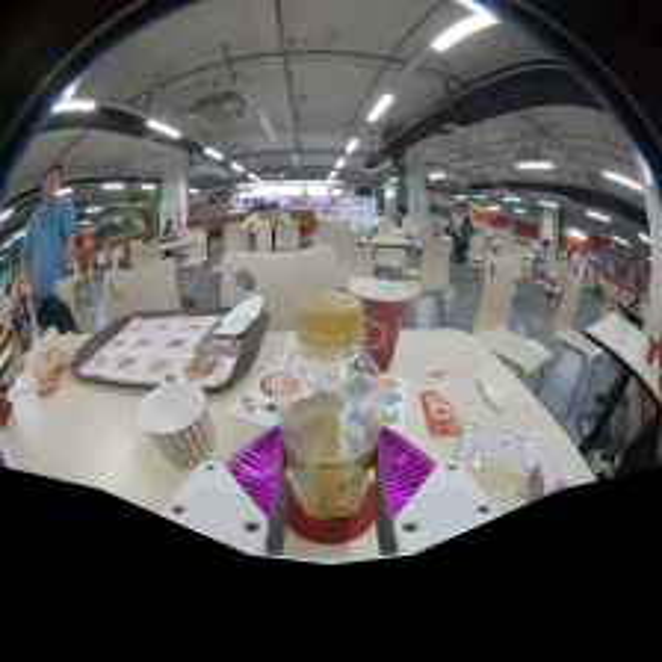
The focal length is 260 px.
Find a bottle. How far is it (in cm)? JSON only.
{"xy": [329, 394], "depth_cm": 9.7}
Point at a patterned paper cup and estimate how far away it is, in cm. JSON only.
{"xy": [178, 418], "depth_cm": 20.4}
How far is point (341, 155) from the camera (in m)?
6.264
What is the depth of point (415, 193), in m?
5.813
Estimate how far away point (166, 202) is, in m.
5.390
